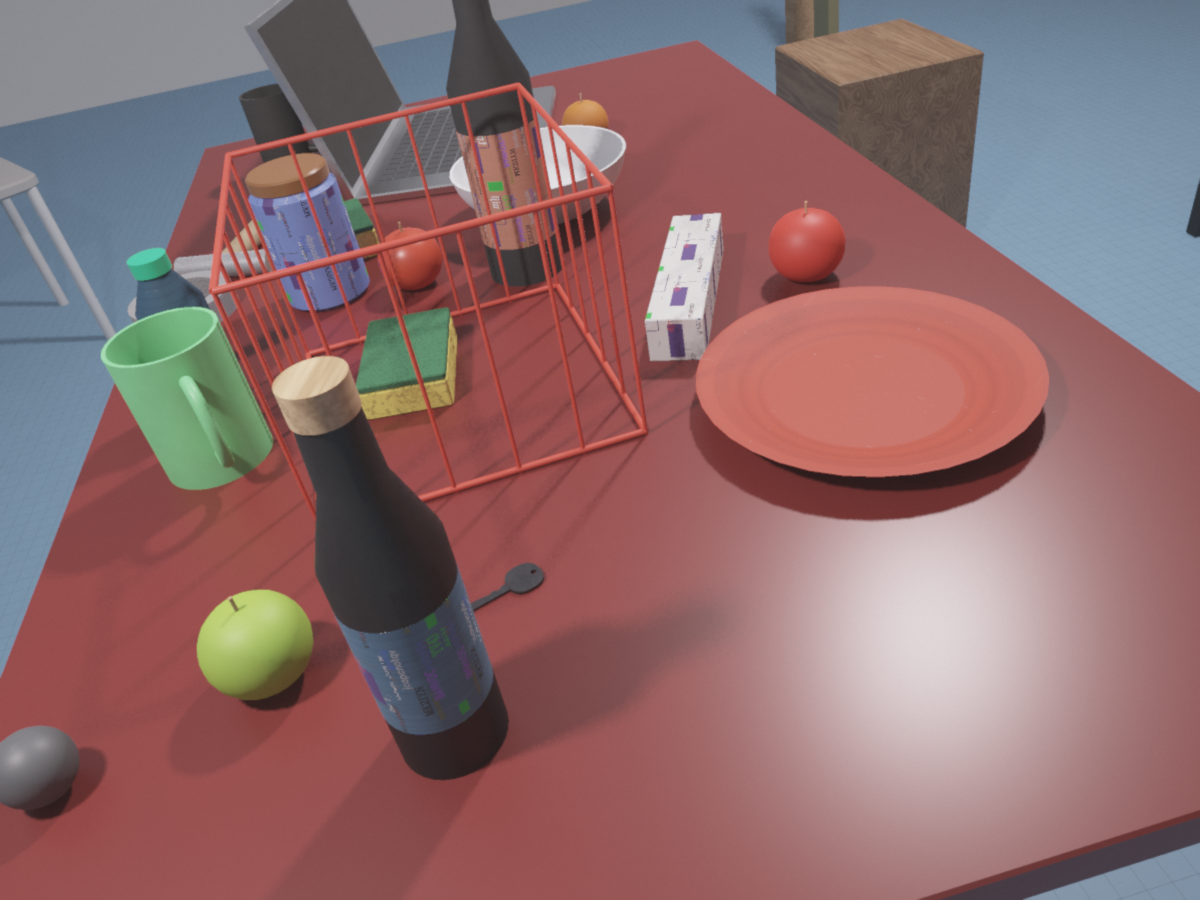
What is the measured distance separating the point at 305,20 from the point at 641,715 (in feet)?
3.393

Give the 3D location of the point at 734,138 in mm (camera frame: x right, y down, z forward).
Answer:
(167, -386, 1133)

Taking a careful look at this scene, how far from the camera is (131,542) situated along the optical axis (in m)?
0.670

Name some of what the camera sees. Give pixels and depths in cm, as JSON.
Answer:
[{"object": "mug", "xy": [188, 394], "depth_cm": 63.9}, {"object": "jar", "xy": [300, 230], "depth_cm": 86.3}]

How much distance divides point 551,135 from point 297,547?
35.7 centimetres

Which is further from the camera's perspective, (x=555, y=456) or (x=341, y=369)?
(x=555, y=456)

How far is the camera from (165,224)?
3.170m

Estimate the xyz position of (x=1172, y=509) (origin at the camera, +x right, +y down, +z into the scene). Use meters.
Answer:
(0.342, 0.036, 0.545)

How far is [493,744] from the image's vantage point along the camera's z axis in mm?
476

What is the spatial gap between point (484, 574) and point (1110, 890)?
2.875ft

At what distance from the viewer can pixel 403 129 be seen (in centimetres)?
132.4

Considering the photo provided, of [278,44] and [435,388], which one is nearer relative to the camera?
[435,388]

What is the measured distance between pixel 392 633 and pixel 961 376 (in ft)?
1.534

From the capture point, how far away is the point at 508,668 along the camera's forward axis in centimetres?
52.4

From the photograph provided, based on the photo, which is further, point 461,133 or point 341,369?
point 461,133

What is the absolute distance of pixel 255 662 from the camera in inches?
19.68

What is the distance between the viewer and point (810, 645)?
50.6 cm

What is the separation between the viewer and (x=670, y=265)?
2.636 ft
